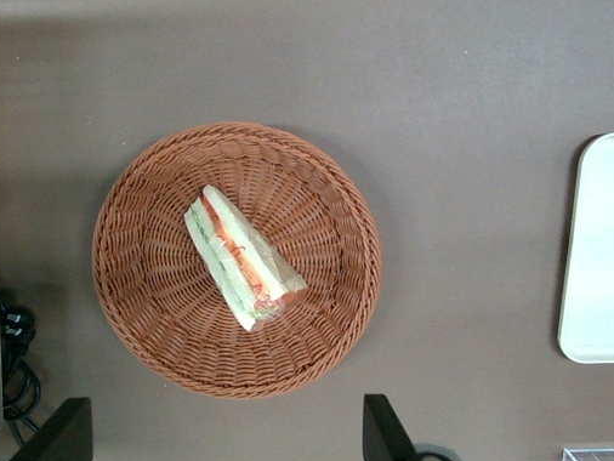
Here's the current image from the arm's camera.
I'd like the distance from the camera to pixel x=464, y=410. roughly 58.5 centimeters
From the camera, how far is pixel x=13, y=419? roughly 55.5 centimeters
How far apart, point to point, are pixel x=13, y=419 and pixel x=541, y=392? roughly 63.6 centimeters
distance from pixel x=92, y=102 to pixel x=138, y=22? roughly 9.7 centimeters
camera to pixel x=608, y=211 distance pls roughly 52.2 centimeters
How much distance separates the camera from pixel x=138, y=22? roughly 47.1 centimeters
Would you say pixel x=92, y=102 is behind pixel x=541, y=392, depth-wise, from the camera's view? no
